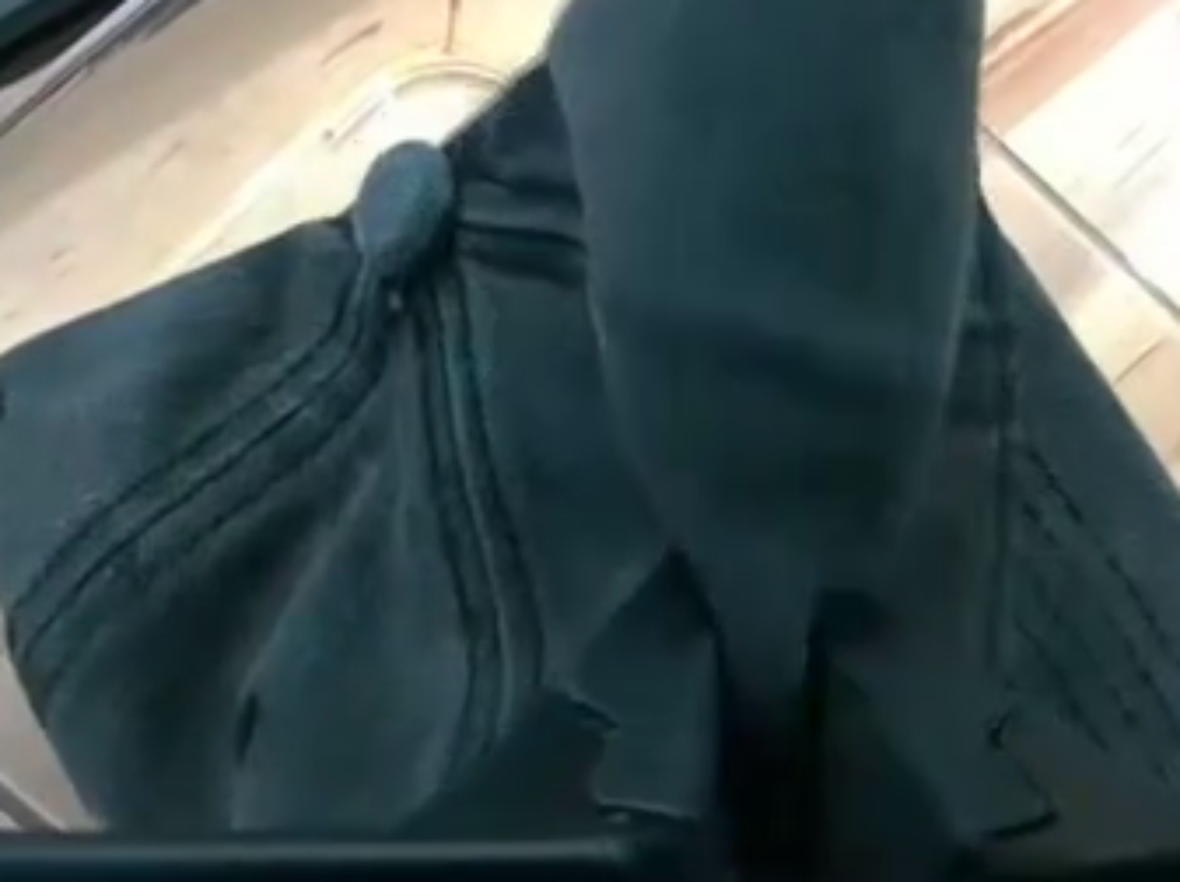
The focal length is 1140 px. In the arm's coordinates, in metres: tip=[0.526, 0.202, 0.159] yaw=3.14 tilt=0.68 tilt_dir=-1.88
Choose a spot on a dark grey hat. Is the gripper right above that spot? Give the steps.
Dark grey hat: at (698, 547)
Spot straight below the gripper: (572, 691)
Offset right in the image ≈ -0.012 m, after correcting for the viewing angle (in raw pixels, the point is right of the landing spot)
Offset up in the image ≈ 0.004 m
Image right, in the arm's axes = (cos(yaw), sin(yaw)) = (cos(3.14), sin(3.14)) = (-1.000, 0.002)
Image up, in the arm's axes = (-sin(yaw), cos(yaw)) = (-0.002, -1.000)
Move = offset right * image right + offset up * image up = -0.012 * (-1.000, 0.002) + 0.004 * (-0.002, -1.000) = (0.012, -0.004) m
Target = tip + move = (0.526, 0.202) + (0.012, -0.004) = (0.538, 0.198) m
Distance to move = sqrt(0.012^2 + (-0.004)^2) = 0.013 m
Lined up (within 0.02 m)? 0.013 < 0.02, so yes
